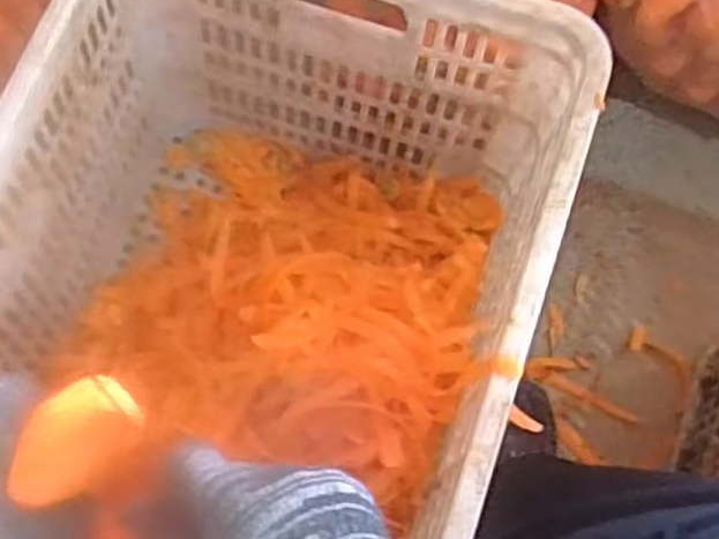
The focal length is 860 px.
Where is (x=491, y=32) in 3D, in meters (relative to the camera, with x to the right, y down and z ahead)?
(0.106, -0.193, 0.750)

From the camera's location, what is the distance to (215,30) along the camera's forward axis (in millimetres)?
864

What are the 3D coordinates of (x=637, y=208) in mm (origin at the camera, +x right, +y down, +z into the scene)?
(314, -66, 1036)

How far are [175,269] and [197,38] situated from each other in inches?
9.22

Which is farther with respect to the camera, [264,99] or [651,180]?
[651,180]

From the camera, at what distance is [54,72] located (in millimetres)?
667

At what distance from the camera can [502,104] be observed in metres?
0.833

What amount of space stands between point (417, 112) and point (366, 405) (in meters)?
0.324

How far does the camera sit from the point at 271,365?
28.84 inches

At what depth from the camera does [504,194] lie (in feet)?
2.925

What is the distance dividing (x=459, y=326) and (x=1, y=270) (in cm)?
38.4

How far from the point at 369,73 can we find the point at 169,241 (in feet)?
0.904

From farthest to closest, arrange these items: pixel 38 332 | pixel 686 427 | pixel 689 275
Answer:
pixel 689 275, pixel 686 427, pixel 38 332

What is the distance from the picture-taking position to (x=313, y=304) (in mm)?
772

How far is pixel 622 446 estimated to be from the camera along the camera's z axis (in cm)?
90.8

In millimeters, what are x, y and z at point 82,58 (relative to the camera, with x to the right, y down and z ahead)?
(-234, -177, 720)

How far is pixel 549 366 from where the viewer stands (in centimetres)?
91.4

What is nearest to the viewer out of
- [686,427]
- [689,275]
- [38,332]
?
[38,332]

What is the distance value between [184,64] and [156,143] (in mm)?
100

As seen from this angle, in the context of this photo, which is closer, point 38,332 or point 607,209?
point 38,332

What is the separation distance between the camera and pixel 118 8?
770mm

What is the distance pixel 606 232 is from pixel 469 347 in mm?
378

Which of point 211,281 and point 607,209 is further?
point 607,209
